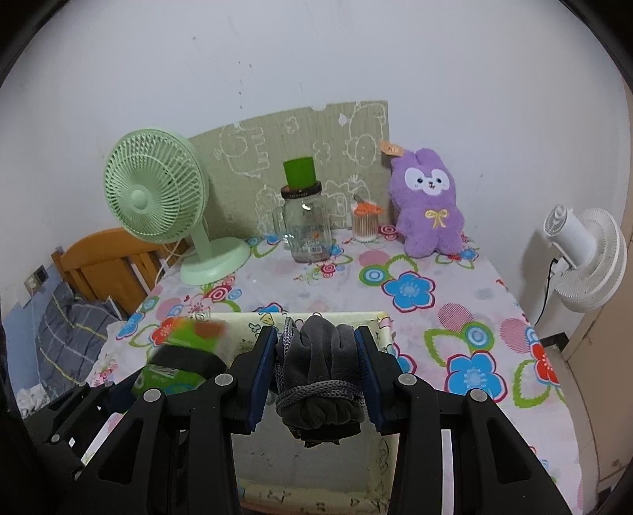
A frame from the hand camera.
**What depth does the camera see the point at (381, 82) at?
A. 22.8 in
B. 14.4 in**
B

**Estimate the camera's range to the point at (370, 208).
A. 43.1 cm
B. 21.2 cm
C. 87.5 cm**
A

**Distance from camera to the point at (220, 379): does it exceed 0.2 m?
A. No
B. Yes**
A

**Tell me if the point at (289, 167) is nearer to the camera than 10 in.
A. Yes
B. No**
B

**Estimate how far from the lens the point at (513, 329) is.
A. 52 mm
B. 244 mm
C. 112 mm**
B

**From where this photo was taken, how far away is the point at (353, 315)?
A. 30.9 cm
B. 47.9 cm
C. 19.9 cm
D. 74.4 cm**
C

